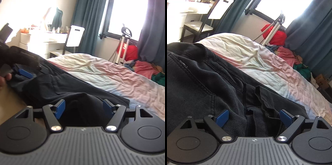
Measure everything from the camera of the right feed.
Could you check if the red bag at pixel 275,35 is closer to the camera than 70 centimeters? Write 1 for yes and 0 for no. 0
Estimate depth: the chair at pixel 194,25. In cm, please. 102.8 centimeters
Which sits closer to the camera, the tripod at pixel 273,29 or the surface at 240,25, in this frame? the tripod at pixel 273,29
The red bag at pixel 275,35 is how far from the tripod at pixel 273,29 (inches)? 7.5 inches
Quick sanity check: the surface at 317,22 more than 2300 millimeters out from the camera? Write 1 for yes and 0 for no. 0
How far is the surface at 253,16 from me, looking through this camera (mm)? 1484 millimeters
